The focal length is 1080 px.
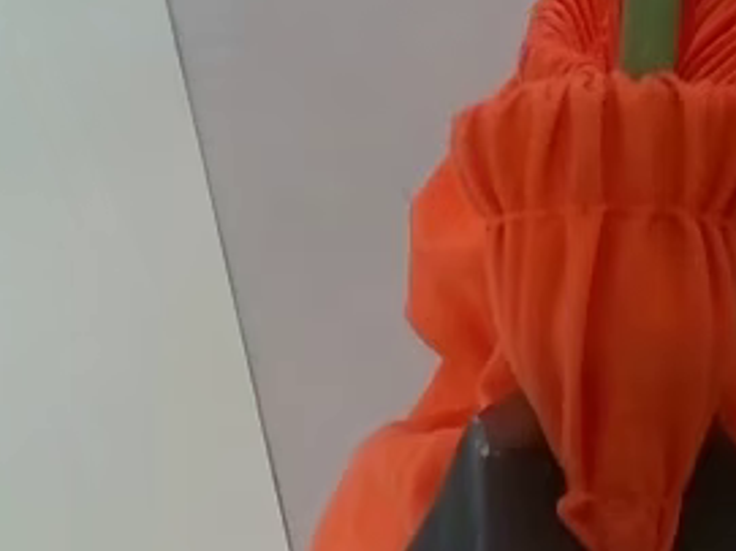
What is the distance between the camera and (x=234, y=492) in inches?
14.99

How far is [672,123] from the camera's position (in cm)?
6.7

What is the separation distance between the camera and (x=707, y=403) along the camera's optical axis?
0.068 meters

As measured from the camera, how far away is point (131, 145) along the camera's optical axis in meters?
0.458

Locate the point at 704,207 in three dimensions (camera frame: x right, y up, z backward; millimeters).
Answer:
(22, 4, -68)

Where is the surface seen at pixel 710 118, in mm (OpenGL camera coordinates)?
(22, 10, -67)

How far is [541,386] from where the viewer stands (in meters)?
0.069

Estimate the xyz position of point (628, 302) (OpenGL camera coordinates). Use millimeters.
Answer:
(17, -2, -67)

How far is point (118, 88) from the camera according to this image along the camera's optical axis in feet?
1.552

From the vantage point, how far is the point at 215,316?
0.409 metres

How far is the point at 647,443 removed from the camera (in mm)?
67

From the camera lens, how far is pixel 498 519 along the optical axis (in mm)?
66

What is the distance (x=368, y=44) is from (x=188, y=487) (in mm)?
176
